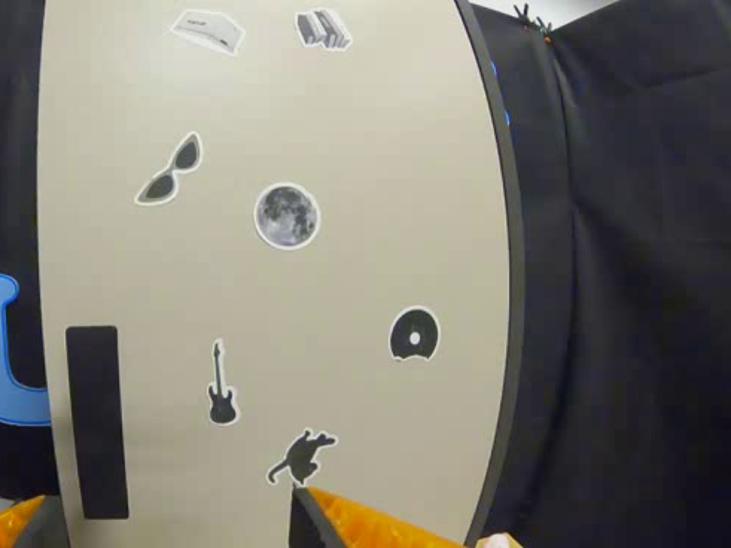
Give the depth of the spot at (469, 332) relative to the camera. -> 13.4 in.
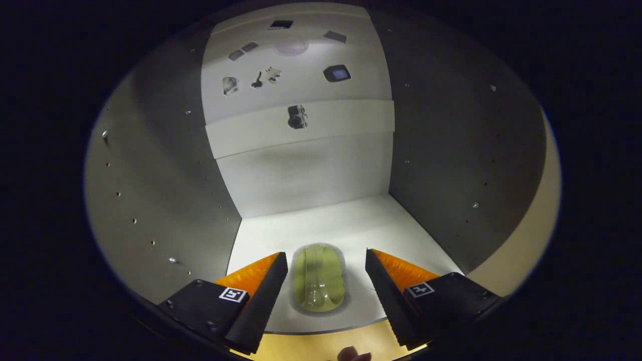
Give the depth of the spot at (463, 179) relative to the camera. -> 6.0 in.
